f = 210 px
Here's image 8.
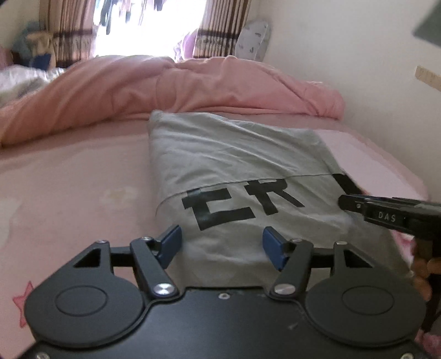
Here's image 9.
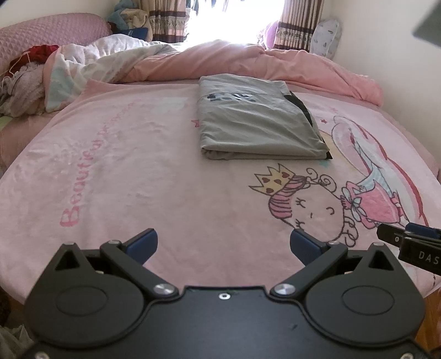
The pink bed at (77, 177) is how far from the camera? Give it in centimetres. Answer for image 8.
Around 26.0 cm
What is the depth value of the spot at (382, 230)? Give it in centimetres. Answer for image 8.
Around 20.3 cm
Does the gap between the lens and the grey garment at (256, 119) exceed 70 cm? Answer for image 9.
Nope
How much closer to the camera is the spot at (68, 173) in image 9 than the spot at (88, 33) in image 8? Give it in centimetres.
94.0 cm
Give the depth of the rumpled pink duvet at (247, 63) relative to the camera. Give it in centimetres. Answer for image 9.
Around 81.8 cm
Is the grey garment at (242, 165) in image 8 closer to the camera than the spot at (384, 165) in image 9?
Yep
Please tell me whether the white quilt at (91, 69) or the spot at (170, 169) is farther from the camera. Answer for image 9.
The white quilt at (91, 69)
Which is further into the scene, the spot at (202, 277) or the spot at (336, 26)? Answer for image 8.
The spot at (336, 26)
